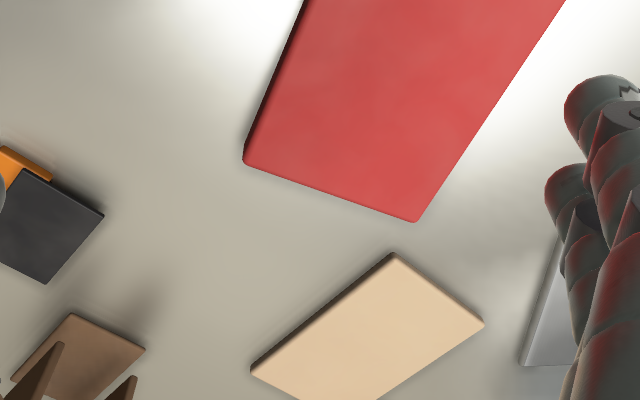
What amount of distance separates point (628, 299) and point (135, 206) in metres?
0.296

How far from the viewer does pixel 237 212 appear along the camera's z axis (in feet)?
1.064

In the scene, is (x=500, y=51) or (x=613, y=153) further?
(x=500, y=51)

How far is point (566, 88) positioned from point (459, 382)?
255 mm

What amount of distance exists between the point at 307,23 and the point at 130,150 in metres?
0.127

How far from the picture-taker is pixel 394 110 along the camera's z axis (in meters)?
0.268

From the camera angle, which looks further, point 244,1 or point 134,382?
point 134,382

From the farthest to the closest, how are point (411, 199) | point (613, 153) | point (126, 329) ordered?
point (126, 329) > point (411, 199) > point (613, 153)

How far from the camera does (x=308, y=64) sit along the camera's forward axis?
0.827ft

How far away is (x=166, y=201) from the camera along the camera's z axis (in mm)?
317

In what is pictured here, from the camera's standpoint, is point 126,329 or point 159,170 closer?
point 159,170

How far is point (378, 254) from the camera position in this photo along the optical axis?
35.0 centimetres

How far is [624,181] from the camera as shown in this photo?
85 mm

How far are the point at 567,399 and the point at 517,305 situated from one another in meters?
0.327

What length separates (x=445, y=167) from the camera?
0.948 feet

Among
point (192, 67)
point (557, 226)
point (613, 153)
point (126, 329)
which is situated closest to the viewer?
point (613, 153)

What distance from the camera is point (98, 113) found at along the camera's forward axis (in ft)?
0.929

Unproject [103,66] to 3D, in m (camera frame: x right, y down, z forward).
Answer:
(-0.111, -0.068, 0.269)

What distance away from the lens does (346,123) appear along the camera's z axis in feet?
0.888

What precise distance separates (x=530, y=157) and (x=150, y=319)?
0.274m

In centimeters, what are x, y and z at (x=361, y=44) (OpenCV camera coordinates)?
(2.0, -7.3, 24.8)

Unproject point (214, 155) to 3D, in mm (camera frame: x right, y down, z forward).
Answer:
(-60, -25, 301)

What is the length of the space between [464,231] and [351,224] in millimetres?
75
